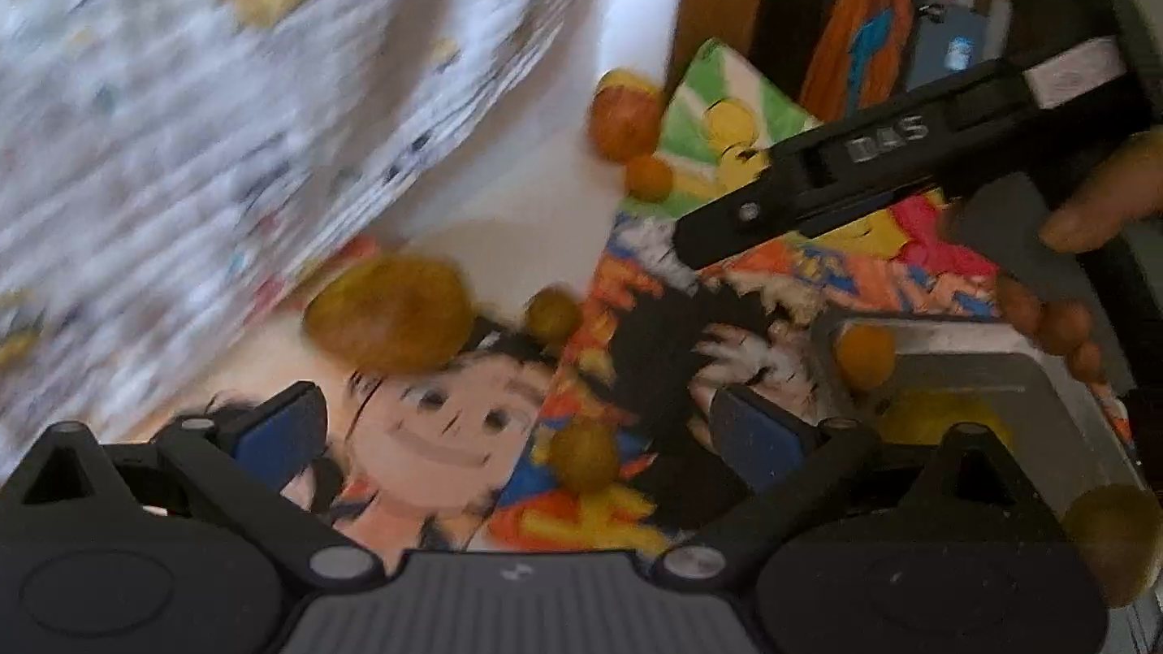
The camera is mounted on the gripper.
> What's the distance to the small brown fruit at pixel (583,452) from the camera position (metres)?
0.20 m
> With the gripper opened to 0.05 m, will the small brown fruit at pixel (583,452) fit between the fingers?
yep
